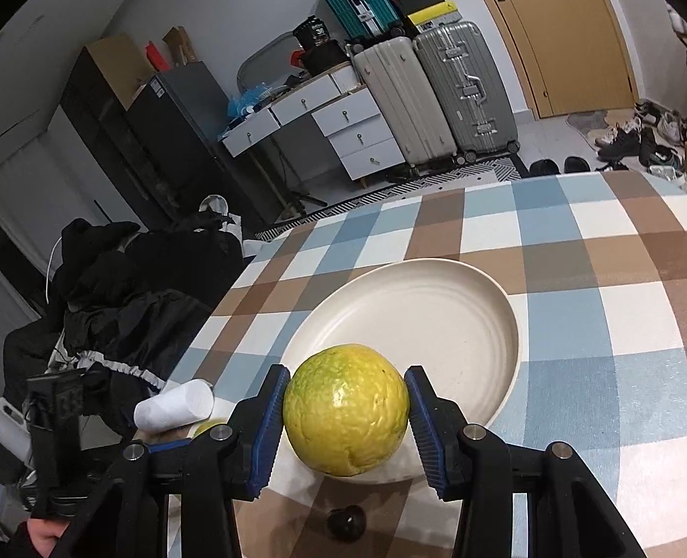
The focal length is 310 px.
Point to the empty cream plate, then give the depth in centimetres. column 456, row 324, 23.6 cm
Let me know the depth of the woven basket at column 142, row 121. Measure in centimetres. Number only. No woven basket in view
